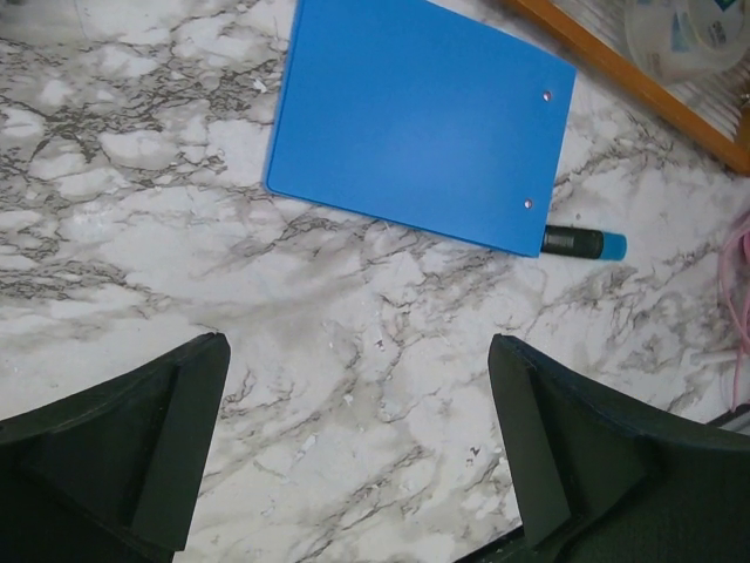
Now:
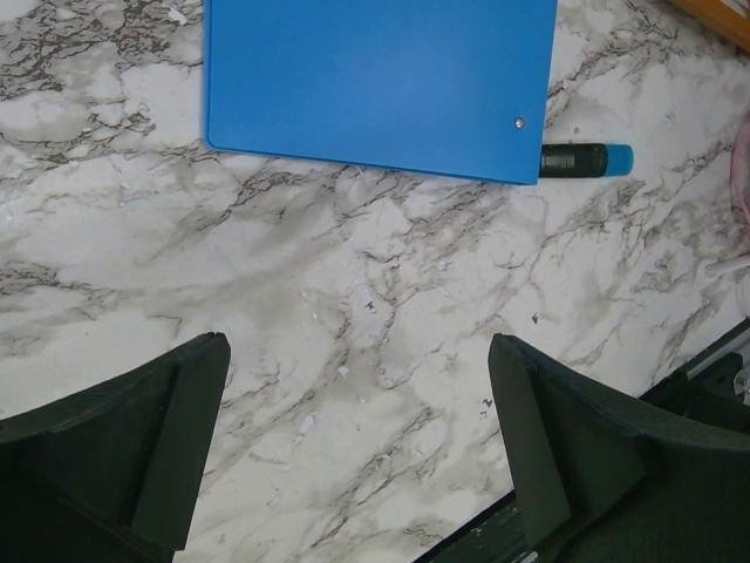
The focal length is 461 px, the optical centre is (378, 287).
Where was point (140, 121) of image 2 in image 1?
[215, 162]
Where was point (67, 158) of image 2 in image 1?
[154, 184]
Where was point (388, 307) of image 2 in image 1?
[395, 348]
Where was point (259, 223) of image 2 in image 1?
[296, 258]
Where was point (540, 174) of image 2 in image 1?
[542, 249]
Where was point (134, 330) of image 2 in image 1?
[177, 333]
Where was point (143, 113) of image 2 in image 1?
[220, 156]
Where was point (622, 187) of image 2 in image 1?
[616, 271]
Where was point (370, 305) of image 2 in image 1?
[380, 343]
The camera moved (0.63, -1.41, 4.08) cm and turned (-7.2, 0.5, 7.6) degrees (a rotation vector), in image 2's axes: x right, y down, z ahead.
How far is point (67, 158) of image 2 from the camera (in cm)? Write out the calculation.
Same point in image 1: (154, 184)
Lens distortion: small
Without the rotation = (154, 184) rotated by (7.2, -0.5, -7.6) degrees = (125, 153)
Shift in x = 125 - 67 = 58 px
Pixels from centre = 125 - 378 = -253 px
Depth = (focal length × move right - pixels from centre × move ahead) / shift = (461 × 0.63 - (-253) × 4.08) / 58 = (290.43 - (-1032.24)) / 58 = 1322.67 / 58 = 22.8 cm
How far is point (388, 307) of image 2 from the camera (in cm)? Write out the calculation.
Same point in image 1: (395, 348)
Lens distortion: small
Without the rotation = (395, 348) rotated by (7.2, -0.5, -7.6) degrees = (395, 287)
Shift in y = 287 - 307 = -20 px
Pixels from centre = 287 - 287 = 0 px
Depth = (focal length × move down - pixels from centre × move ahead) / shift = (461 × (-1.41) - 0 × 4.08) / (-20) = (-650.01 - 0) / (-20) = -650.01 / (-20) = 32.5 cm
